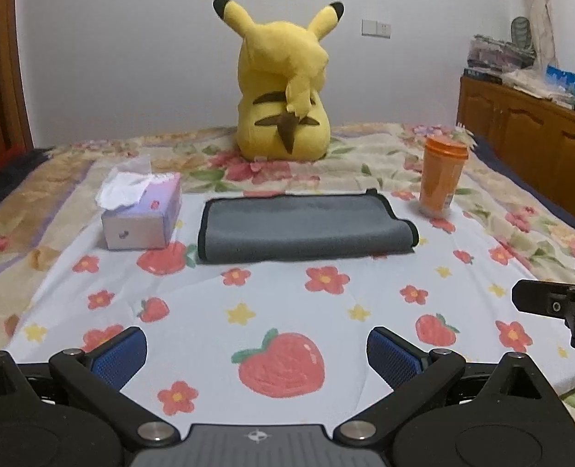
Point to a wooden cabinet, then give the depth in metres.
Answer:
[541, 148], 1.227 metres

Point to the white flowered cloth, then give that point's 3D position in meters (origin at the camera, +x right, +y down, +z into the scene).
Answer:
[256,301], at (-0.033, 0.073, 0.365)

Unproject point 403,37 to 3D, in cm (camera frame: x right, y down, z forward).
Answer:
(66.3, -109.6, 161.4)

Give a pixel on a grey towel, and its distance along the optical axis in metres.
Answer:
[304,227], 0.486 metres

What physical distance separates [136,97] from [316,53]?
4.101 ft

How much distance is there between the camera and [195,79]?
1582mm

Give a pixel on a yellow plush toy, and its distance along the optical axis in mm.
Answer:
(283, 83), 746 mm

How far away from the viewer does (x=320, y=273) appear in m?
0.415

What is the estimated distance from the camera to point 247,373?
0.279 meters

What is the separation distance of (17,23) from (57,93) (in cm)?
53.9

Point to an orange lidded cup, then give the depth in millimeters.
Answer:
(442, 175), 525 millimeters

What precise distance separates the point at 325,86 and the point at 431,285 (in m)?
1.575

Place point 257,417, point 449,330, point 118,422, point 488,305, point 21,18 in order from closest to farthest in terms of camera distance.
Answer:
point 118,422 → point 257,417 → point 449,330 → point 488,305 → point 21,18

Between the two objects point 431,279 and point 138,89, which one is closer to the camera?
point 431,279

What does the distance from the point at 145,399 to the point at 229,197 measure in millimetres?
390

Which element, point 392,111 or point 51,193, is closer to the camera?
point 51,193

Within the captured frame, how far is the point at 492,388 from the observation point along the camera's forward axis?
0.232 feet

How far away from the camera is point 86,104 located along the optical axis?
152.1 cm

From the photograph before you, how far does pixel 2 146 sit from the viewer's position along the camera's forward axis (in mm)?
675

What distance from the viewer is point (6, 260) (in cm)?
40.0

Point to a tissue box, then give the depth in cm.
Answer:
(141, 217), 42.0 cm

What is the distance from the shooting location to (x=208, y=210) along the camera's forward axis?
1.726 ft

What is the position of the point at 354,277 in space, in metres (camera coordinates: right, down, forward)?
(0.082, 0.053, 0.411)
